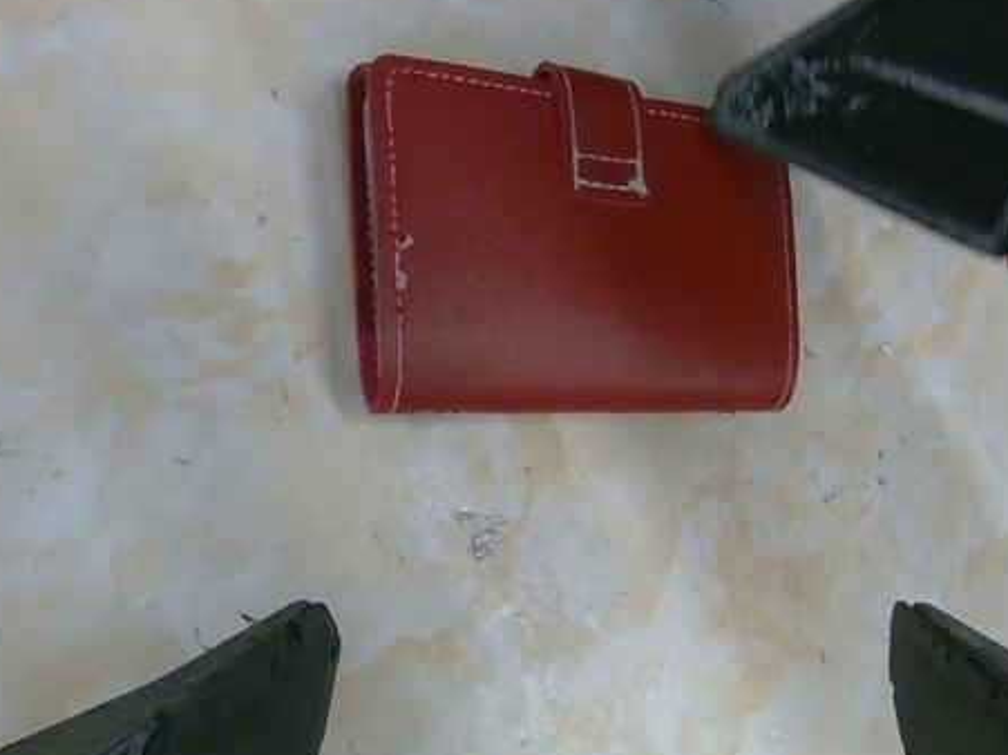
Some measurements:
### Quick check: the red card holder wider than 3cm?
Yes

